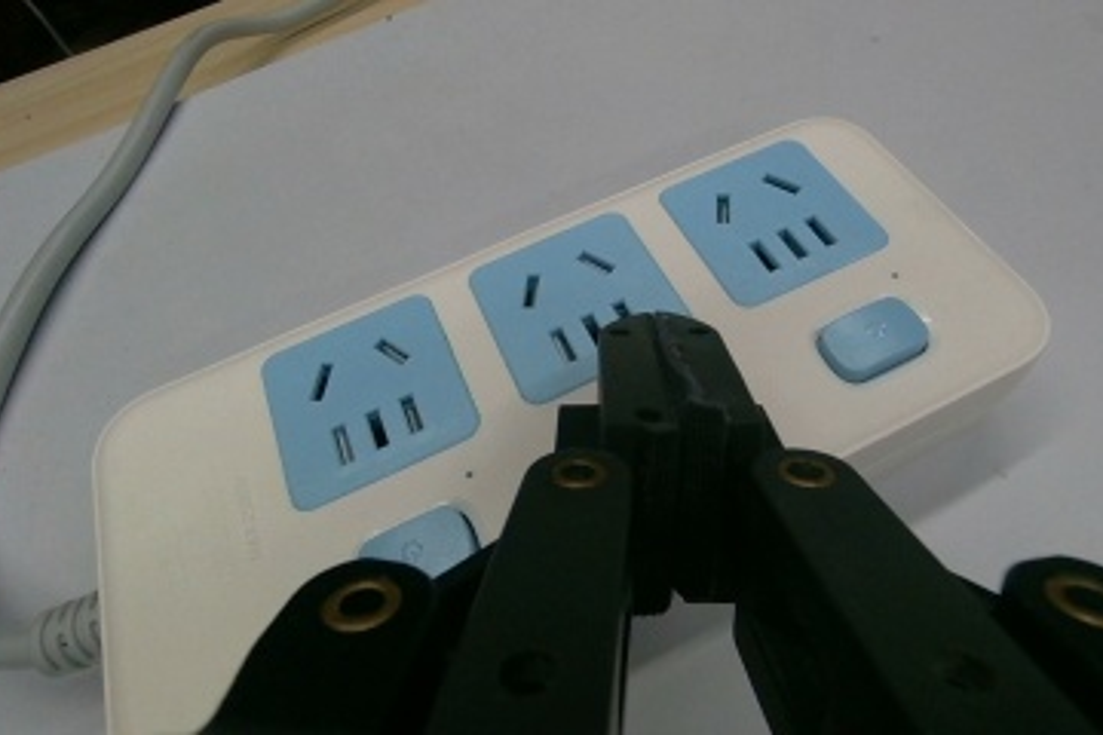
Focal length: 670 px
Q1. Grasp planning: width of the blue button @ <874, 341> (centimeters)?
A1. Probably around 1.1cm.

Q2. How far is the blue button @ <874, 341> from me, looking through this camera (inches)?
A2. The camera is 4.4in from the blue button @ <874, 341>.

